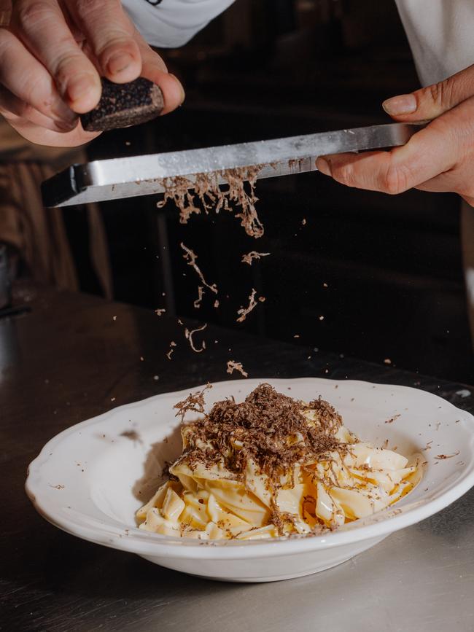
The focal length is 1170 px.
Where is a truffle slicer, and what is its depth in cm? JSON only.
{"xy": [211, 161], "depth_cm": 57.5}
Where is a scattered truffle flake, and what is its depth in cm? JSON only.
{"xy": [195, 265], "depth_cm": 67.7}
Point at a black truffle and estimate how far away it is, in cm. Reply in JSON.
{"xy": [124, 105], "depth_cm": 57.7}
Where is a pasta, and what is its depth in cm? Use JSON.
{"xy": [272, 471], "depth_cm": 60.5}
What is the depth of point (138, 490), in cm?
67.0
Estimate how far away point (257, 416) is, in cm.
64.0
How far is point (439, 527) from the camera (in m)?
0.626
